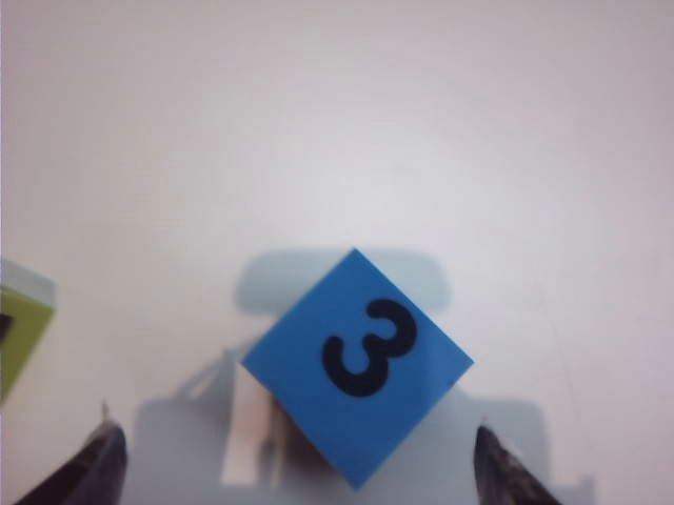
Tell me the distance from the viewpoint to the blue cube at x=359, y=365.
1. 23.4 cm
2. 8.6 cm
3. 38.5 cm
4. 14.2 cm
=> 4.
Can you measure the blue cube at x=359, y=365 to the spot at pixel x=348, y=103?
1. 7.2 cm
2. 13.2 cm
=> 2.
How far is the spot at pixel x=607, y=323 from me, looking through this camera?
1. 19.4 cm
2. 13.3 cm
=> 1.
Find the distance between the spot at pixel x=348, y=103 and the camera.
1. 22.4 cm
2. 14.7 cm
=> 1.
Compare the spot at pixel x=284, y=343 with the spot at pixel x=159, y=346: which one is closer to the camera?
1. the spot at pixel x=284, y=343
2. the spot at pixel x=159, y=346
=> 1.
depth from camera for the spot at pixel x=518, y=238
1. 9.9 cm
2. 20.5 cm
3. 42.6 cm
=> 2.
